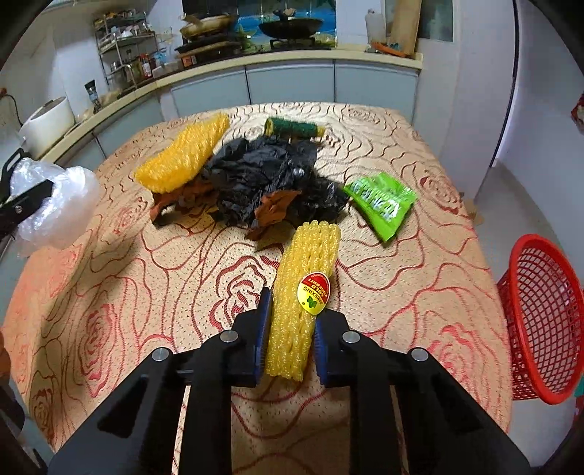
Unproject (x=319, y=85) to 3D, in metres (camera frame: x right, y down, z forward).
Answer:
(0.123, -0.639, 0.768)

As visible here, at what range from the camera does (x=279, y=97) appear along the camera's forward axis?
0.818 m

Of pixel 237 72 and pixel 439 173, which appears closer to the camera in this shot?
pixel 439 173

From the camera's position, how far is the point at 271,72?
72.8 cm

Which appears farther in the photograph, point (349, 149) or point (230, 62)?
point (230, 62)

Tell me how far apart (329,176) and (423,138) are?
86.4 centimetres

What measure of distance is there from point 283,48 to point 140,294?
113.6 cm

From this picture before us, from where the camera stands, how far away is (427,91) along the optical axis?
0.640 meters

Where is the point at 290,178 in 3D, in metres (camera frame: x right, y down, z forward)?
(0.000, -0.039, 0.141)

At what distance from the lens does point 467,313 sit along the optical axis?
114 millimetres

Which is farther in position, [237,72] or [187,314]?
[237,72]

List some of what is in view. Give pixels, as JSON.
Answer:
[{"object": "yellow foam fruit net", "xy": [305, 292]}]

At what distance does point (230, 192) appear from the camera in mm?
149

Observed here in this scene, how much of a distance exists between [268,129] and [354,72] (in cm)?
78.3

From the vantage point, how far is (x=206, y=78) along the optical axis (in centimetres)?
73.1

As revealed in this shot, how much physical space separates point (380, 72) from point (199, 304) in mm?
1020

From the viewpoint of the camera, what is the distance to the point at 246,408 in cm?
9.6

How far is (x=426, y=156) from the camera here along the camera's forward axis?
0.242m
